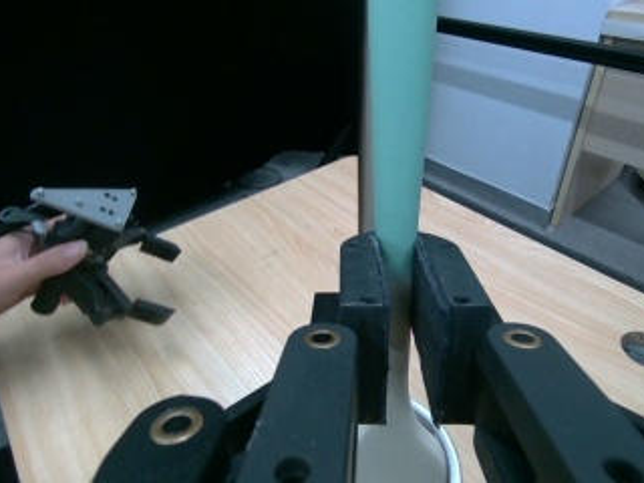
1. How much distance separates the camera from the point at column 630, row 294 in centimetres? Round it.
49
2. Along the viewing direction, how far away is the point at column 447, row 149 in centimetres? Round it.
186
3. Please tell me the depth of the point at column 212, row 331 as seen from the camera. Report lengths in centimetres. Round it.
49
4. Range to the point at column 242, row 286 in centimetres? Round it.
54
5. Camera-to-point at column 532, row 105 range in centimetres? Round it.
150
